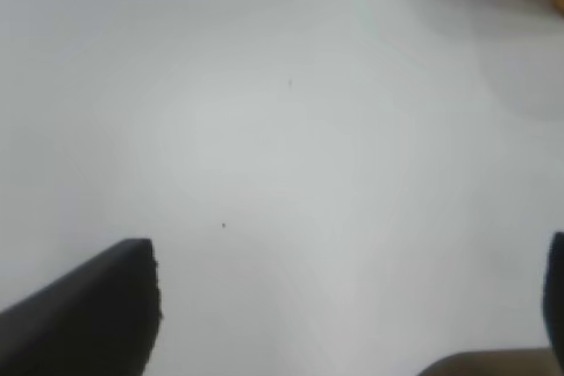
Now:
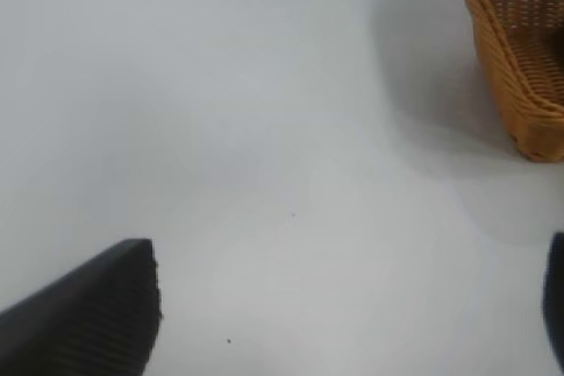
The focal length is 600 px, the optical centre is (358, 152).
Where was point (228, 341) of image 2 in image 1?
[222, 225]
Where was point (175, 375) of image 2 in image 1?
[167, 258]
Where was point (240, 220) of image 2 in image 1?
[231, 86]
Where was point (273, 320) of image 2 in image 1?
[272, 201]
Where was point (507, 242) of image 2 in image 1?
[533, 117]
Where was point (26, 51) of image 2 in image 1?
out of view
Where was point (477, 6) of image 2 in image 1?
out of view
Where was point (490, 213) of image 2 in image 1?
[516, 82]
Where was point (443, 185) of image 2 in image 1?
[465, 48]
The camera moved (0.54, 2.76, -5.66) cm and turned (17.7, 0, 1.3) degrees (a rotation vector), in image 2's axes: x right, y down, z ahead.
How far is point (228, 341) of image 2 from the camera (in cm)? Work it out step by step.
Match in image 1: (222, 225)
Lens distortion: small
With the camera's turn undone = (222, 225) rotated by (-17.7, 0, -1.3) degrees = (213, 431)
Shift in y = 431 - 341 = 90 px
Pixels from centre = 431 - 152 = 279 px
Depth = (focal length * move down - pixels from centre * move ahead) / shift = (600 * 2.76 - 279 * (-5.66)) / 90 = (1656 - (-1579.14)) / 90 = 3235.14 / 90 = 35.9 cm
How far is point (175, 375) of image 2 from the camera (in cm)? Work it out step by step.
Match in image 1: (167, 258)
Lens distortion: small
With the camera's turn undone = (167, 258) rotated by (-17.7, 0, -1.3) degrees = (150, 472)
Shift in y = 472 - 375 = 97 px
Pixels from centre = 472 - 152 = 320 px
Depth = (focal length * move down - pixels from centre * move ahead) / shift = (600 * 2.76 - 320 * (-5.66)) / 97 = (1656 - (-1811.2)) / 97 = 3467.2 / 97 = 35.7 cm
